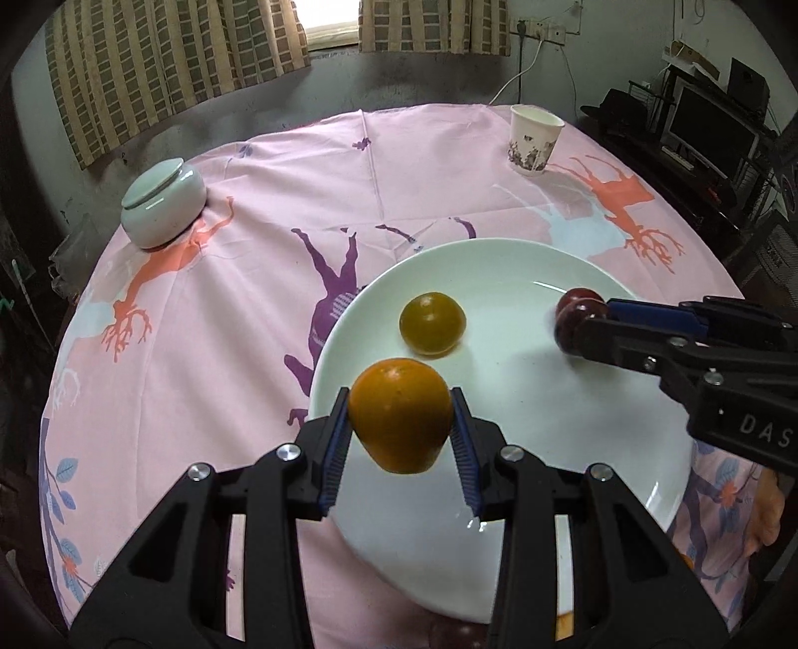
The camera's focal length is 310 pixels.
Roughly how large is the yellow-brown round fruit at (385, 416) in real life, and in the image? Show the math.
True size ≈ 3.6 cm
Edge pixels: (348, 416), (452, 416)
Size in the image = 452 - 348 = 104 px
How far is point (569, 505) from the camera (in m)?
0.061
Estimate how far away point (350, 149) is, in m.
0.396
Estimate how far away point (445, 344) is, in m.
0.181
